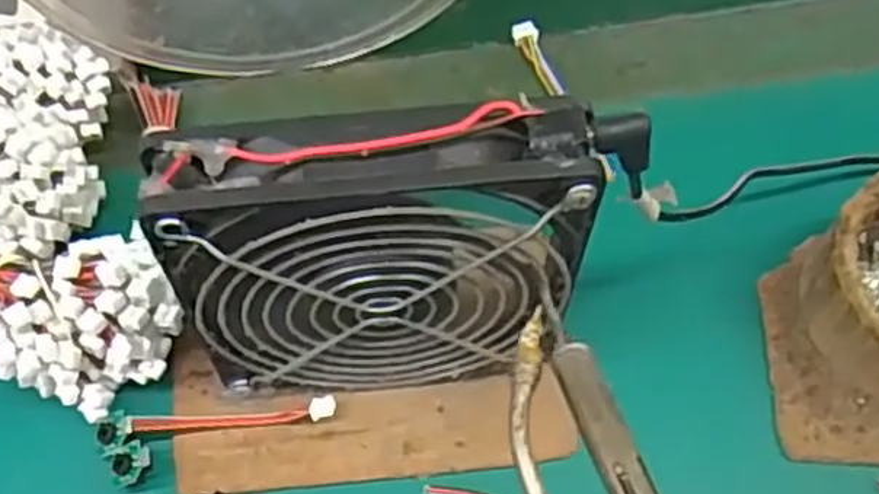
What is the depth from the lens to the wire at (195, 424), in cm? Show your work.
Opposite edges: (129, 430), (336, 407)
Actual size parallel to the image plane ≈ 7.6 cm
Size in pixels = √((336 − 129)² + (430 − 407)²) = 208 px
Focal length ≈ 900 px
Depth = focal length × actual size / size in pixels = 900 × 7.6 / 208 = 32.9 cm
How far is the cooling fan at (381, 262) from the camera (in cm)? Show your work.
Opposite edges: (138, 224), (607, 182)
Actual size parallel to the image plane ≈ 14.7 cm
Size in pixels = √((607 − 138)² + (224 − 182)²) = 471 px
Depth = focal length × actual size / size in pixels = 900 × 14.7 / 471 = 28.1 cm
